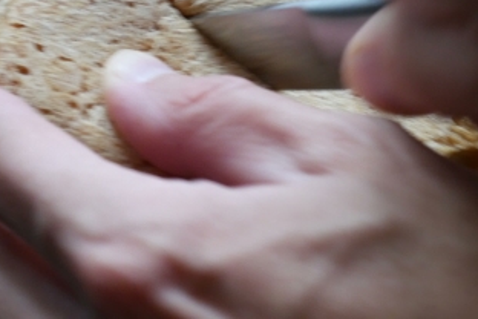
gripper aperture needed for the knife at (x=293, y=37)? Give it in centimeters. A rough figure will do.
~2 cm
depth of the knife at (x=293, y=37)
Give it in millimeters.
~293 mm
